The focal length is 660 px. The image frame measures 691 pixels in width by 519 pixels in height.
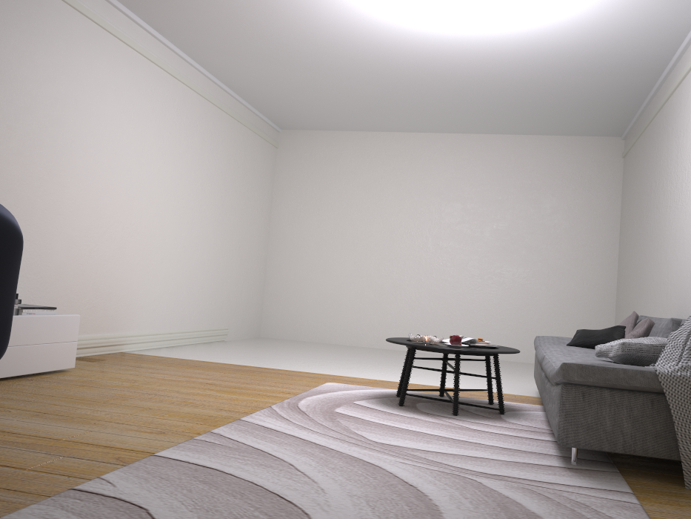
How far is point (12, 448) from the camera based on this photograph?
2.71 meters

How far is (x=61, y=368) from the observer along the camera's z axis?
4831mm

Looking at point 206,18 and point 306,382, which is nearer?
point 306,382

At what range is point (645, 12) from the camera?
5.25 m

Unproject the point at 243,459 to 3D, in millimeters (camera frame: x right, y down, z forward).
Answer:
(-427, 835, 2763)

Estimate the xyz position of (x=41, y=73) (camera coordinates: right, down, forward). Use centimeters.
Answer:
(-237, -145, 517)

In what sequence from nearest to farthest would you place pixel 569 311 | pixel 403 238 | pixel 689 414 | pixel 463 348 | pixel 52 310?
pixel 689 414 → pixel 463 348 → pixel 52 310 → pixel 569 311 → pixel 403 238

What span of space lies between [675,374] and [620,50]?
4.12 m

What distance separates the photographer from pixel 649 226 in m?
6.93

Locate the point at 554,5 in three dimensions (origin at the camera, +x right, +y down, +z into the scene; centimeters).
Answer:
(170, -206, 528)

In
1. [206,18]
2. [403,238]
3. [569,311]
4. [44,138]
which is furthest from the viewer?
[403,238]

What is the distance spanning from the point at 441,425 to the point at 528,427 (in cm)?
59

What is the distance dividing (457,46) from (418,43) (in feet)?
1.25

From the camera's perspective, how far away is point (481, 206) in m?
9.38

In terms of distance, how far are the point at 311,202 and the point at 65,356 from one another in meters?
5.59

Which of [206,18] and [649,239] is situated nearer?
[206,18]

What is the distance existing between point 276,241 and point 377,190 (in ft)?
5.69

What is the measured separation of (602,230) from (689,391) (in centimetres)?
646

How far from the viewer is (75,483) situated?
233cm

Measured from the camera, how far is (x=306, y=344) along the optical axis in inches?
367

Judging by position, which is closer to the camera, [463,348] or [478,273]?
[463,348]

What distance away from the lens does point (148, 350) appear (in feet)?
22.8

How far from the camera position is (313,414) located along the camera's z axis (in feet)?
12.7
